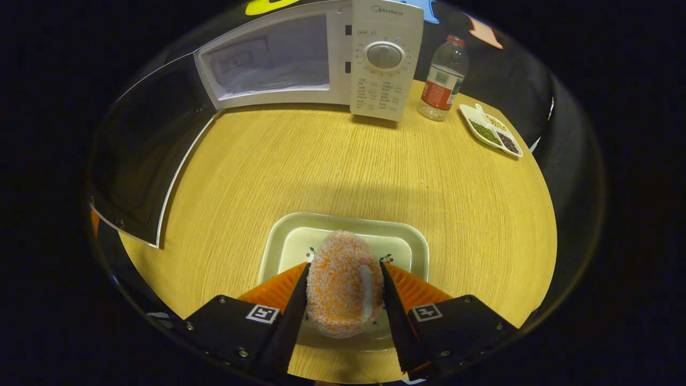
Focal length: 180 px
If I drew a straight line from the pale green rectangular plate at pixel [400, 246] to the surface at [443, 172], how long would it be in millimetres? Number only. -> 130
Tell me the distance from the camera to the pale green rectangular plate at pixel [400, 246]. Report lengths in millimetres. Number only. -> 157
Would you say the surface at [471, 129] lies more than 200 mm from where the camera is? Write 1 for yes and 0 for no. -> 1
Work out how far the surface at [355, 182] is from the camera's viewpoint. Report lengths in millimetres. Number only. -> 194
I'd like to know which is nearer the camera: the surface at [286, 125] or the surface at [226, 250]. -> surface at [226, 250]
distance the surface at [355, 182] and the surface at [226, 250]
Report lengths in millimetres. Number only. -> 176
